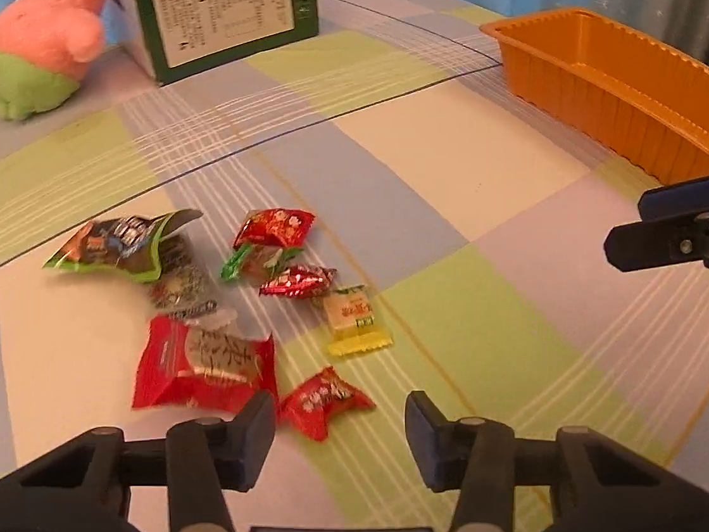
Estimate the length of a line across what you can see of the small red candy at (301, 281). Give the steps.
Physical size ~ 3.2 cm
Edges: (269, 279), (331, 283)
Size in the image = sqrt((331 - 269)**2 + (283 - 279)**2) = 62 px
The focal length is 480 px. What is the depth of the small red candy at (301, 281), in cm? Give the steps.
Depth = focal length * physical size / size in the image = 480 * 3.2 / 62 = 24.8 cm
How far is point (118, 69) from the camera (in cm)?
48.9
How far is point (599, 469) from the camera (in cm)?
7.8
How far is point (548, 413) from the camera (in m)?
0.211
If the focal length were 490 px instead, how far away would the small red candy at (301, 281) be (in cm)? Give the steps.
Depth = focal length * physical size / size in the image = 490 * 3.2 / 62 = 25.3 cm
